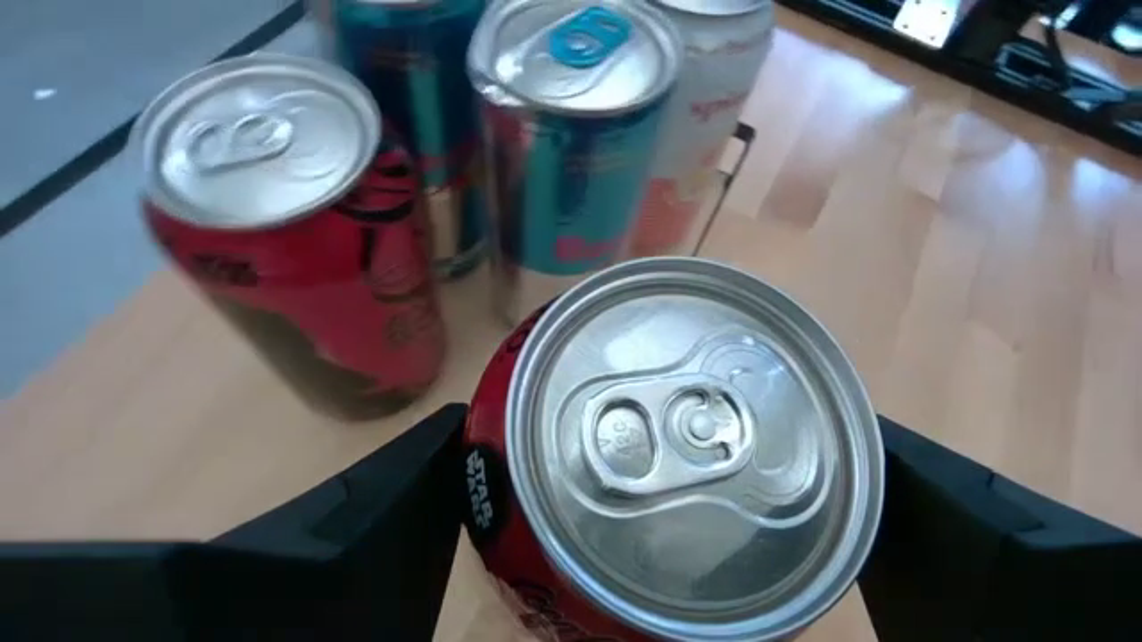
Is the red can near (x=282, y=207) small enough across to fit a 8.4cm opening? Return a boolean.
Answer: true
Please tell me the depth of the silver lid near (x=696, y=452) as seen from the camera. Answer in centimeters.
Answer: around 8.2cm
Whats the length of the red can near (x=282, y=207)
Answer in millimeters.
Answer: around 124mm
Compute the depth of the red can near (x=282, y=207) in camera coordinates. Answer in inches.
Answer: around 5.0in
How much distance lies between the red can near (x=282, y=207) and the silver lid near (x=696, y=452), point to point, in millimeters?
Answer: around 103mm
